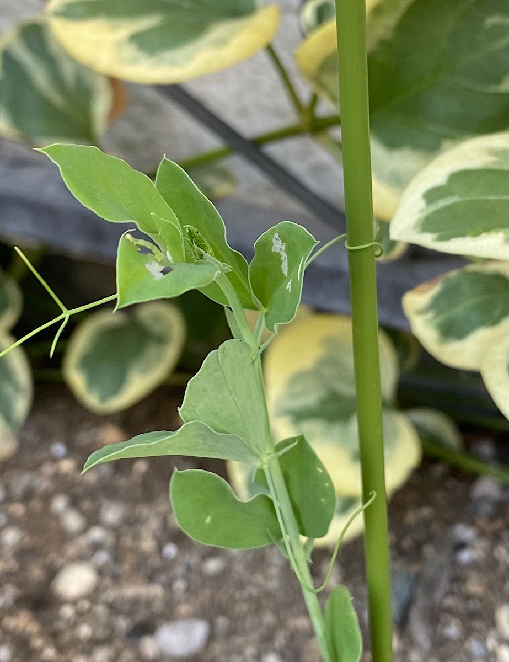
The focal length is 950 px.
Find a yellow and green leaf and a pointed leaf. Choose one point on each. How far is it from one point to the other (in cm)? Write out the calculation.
Yellow and green leaf: pixel (460, 201), depth ≈ 25.4 cm
Pointed leaf: pixel (176, 446), depth ≈ 19.3 cm
Difference in the image plane ≈ 9.2 cm
Depth difference = 25.4 - 19.3 = 6.1 cm
Distance = sqrt(difference in the image plane^2 + depth difference^2) = sqrt(9.2^2 + 6.1^2) = 11.0 cm
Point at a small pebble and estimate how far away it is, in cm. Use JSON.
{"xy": [75, 581], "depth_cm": 34.9}
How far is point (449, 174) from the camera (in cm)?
25.9
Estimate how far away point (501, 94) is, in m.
0.295
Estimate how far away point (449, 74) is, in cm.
29.7
